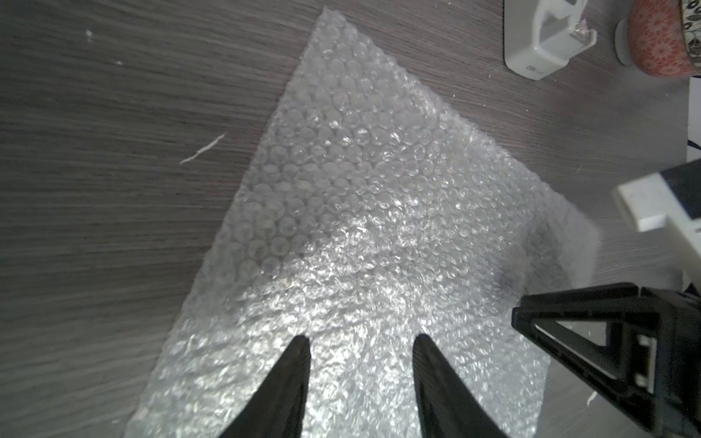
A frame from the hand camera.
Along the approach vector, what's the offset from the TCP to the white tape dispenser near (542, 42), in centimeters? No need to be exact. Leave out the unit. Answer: 15
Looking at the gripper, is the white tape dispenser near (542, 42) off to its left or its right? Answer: right
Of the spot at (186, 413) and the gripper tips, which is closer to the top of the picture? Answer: the gripper tips
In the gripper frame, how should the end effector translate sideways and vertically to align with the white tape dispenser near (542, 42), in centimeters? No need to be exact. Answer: 14 to the right and 11 up
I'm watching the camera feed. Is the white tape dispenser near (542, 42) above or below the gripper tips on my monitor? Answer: above
